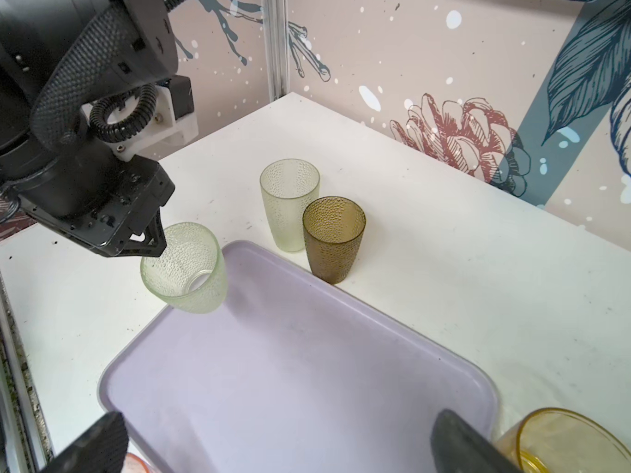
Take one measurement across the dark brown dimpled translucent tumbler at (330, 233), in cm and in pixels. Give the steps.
True size: about 10.2 cm
Endpoints: (319, 277), (340, 197)
Apparent size = sqrt((340 - 319)^2 + (277 - 197)^2) = 83 px
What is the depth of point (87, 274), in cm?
47.9
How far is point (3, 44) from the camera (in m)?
0.120
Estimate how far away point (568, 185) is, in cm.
47.2
